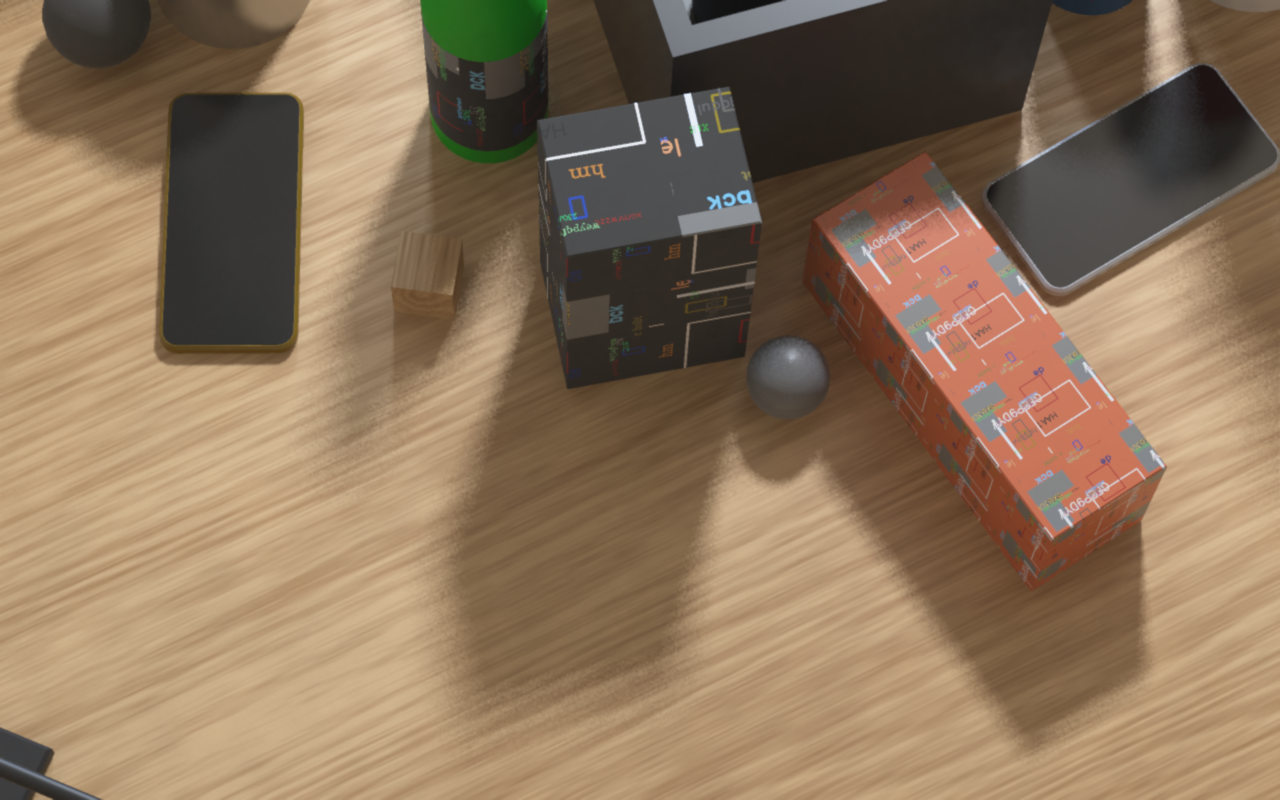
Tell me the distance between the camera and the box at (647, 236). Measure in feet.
5.1

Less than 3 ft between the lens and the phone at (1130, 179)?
No

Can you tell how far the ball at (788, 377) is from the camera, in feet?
5.5

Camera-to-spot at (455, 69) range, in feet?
5.5

